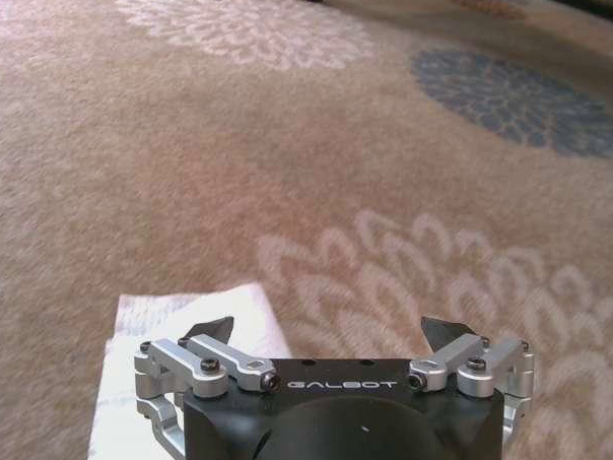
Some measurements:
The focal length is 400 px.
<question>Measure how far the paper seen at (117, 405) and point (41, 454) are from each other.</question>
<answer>37 mm.</answer>
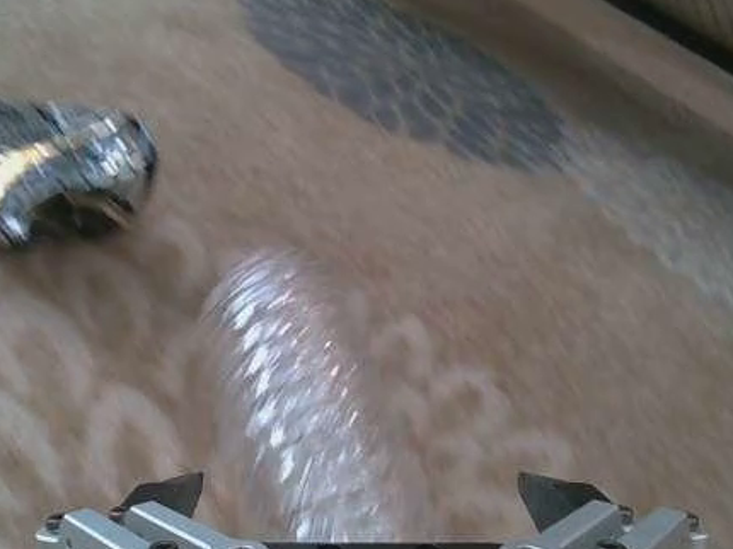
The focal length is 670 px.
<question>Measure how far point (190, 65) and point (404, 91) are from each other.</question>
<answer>218 mm.</answer>
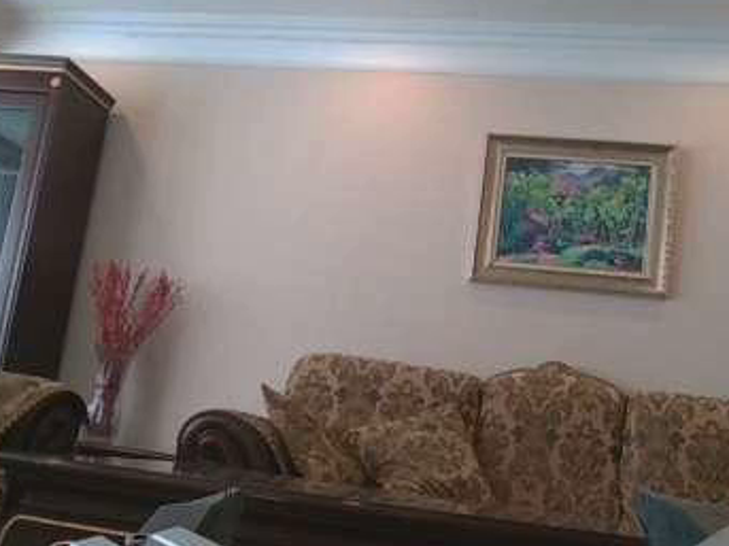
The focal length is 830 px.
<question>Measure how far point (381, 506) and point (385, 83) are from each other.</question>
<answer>2807 mm.</answer>
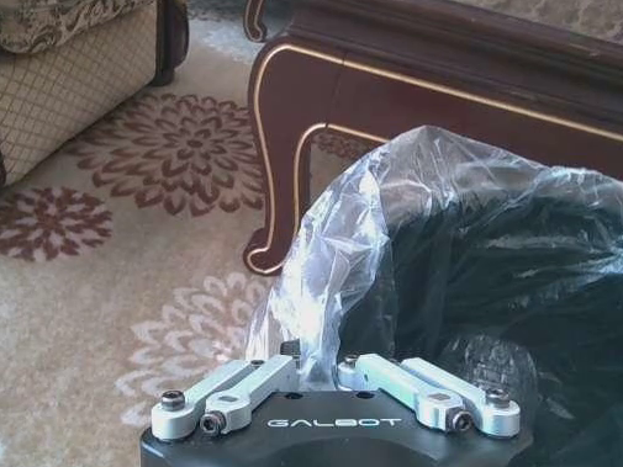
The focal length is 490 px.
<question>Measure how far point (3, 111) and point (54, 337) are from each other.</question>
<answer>386 mm.</answer>
